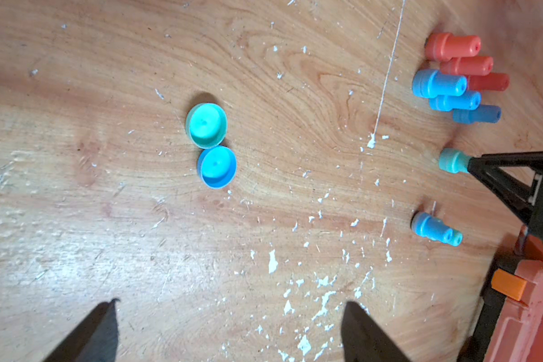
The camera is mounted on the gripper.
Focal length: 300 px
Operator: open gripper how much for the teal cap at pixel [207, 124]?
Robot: Roughly 1.1 inches.
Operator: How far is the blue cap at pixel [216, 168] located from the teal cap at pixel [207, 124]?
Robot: Roughly 1.1 inches.
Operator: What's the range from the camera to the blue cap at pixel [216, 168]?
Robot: Roughly 8.0 inches.
